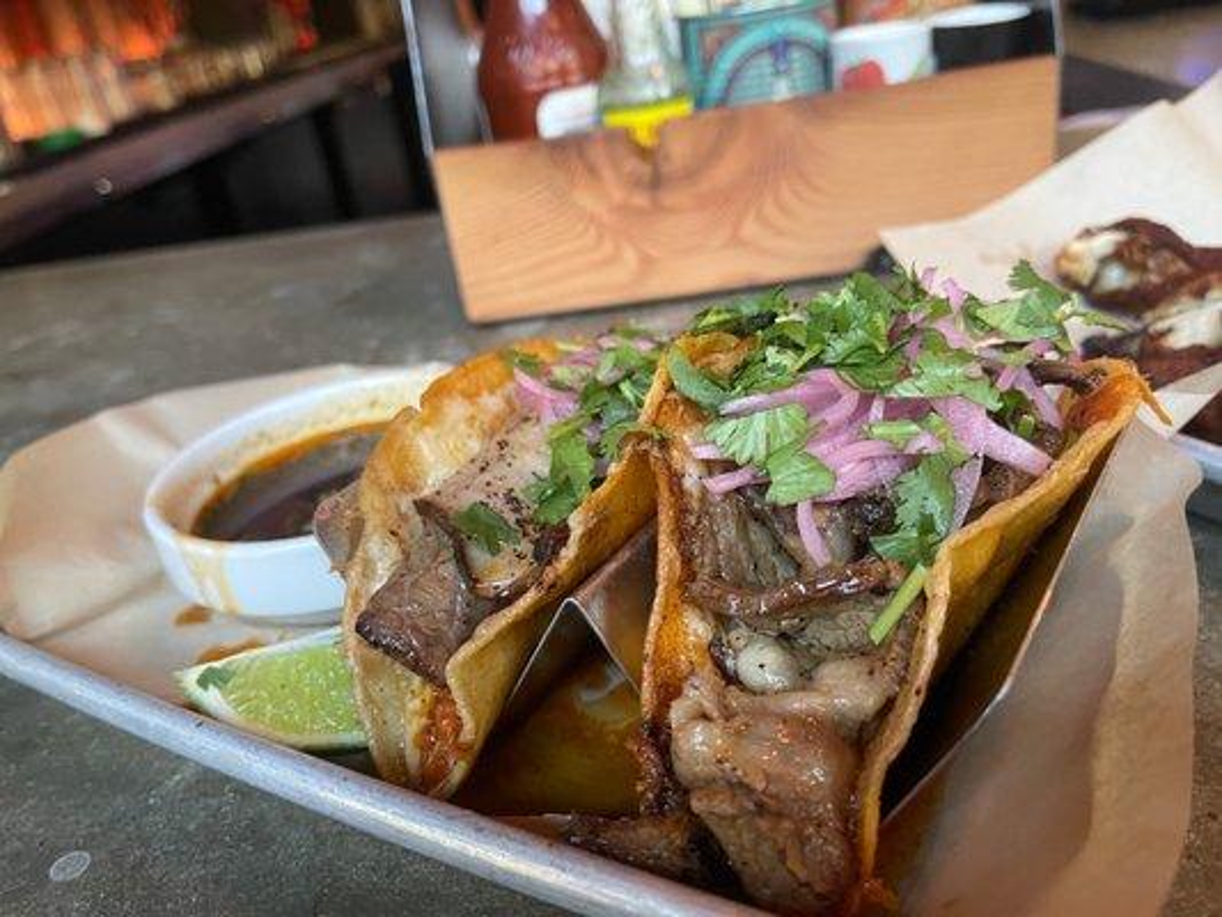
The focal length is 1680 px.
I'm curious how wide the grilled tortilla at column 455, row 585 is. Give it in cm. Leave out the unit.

4.9

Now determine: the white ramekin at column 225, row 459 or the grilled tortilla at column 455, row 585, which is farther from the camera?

white ramekin

